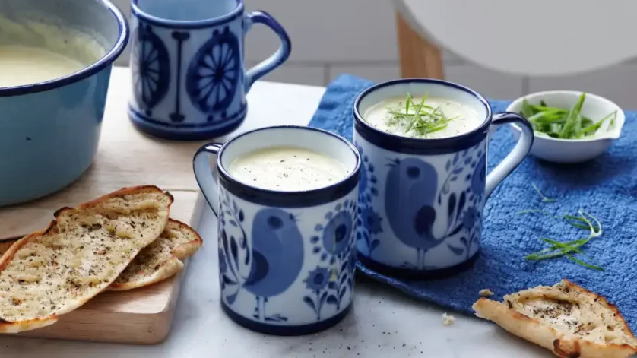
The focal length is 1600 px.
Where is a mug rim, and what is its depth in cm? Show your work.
Location: (290, 195)
Edge pixels: (220, 176), (359, 176)
Apparent size = 359 - 220 = 139 px
Real size ≈ 8.2 cm
Depth = focal length × real size / apparent size = 1600 × 8.2 / 139 = 94.4 cm
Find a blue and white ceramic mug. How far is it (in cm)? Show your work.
Location: (283, 235)
Edge pixels: (268, 128), (298, 333)
Apparent size = √((298 - 268)² + (333 - 128)²) = 207 px
Real size ≈ 12.6 cm
Depth = focal length × real size / apparent size = 1600 × 12.6 / 207 = 97.4 cm
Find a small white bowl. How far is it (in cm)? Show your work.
Location: (572, 145)
Edge pixels: (511, 125), (621, 128)
Apparent size = √((621 - 511)² + (128 - 125)²) = 110 px
Real size ≈ 7.9 cm
Depth = focal length × real size / apparent size = 1600 × 7.9 / 110 = 114.9 cm
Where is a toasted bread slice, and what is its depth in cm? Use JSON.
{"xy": [71, 258], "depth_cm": 99.8}
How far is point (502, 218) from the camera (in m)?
1.101
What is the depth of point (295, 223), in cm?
95.4
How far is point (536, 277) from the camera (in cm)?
103.0
